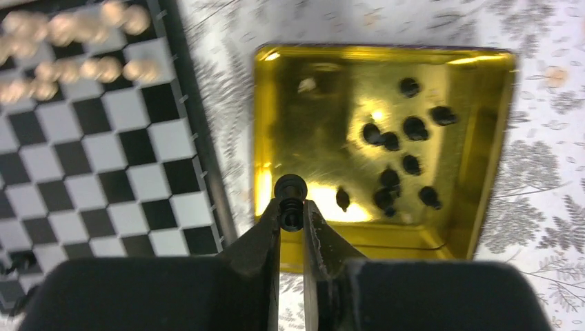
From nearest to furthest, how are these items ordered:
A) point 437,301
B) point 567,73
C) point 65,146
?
point 437,301 < point 567,73 < point 65,146

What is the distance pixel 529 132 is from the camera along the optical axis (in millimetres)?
243

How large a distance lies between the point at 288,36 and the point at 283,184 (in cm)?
13.6

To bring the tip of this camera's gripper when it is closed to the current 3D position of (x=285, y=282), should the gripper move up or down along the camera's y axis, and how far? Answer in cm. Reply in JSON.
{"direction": "down", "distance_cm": 9.7}

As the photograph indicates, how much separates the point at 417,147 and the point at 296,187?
13.7cm

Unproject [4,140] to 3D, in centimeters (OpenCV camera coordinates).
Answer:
(-25.9, -2.6, 26.3)

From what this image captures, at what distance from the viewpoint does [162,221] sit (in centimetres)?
27.4

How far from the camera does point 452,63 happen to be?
0.227 m

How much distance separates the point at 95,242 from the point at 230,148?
163mm

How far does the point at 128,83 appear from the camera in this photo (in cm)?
24.1

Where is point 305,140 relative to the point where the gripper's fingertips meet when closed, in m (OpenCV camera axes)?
(0.010, -0.043, 0.106)

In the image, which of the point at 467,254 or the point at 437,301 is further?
the point at 467,254

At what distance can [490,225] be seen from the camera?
268 millimetres

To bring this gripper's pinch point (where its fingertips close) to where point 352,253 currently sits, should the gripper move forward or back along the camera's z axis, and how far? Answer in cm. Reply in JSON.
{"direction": "back", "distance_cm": 6.8}

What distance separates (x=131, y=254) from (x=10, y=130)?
0.151 m

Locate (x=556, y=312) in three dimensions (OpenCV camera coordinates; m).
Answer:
(0.254, 0.140, 0.288)

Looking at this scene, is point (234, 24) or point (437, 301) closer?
point (437, 301)

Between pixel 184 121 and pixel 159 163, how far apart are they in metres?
0.045

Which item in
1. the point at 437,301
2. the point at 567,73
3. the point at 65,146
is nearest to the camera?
the point at 437,301

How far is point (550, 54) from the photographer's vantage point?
0.226 meters

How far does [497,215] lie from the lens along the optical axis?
26.5cm

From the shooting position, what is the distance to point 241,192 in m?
0.278

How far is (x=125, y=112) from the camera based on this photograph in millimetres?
248

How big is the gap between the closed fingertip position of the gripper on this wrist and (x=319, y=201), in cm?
12.4

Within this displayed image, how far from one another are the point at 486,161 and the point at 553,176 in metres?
0.090

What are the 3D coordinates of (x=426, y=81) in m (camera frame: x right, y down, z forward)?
(0.104, -0.069, 0.234)

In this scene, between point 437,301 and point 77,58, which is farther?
point 77,58
